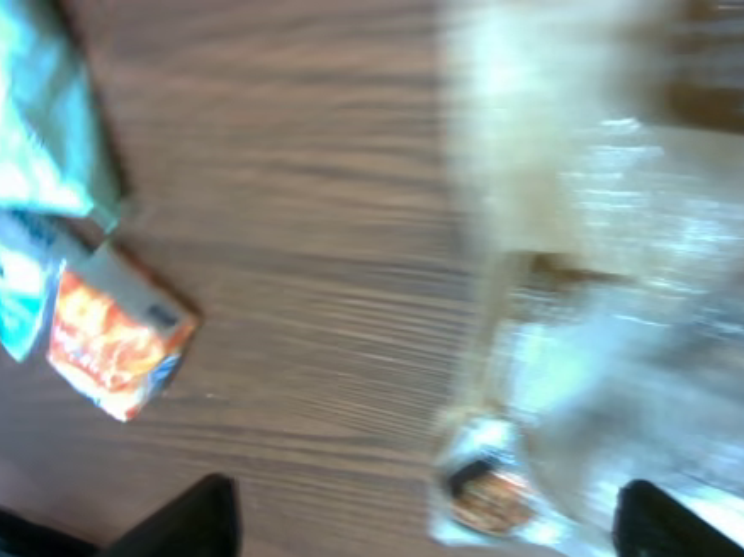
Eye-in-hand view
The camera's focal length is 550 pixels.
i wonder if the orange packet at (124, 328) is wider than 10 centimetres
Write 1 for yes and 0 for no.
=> 0
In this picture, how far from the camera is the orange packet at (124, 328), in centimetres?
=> about 23.6 centimetres
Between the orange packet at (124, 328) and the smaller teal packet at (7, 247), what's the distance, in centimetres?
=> about 6.2 centimetres
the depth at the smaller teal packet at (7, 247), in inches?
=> about 9.3 inches
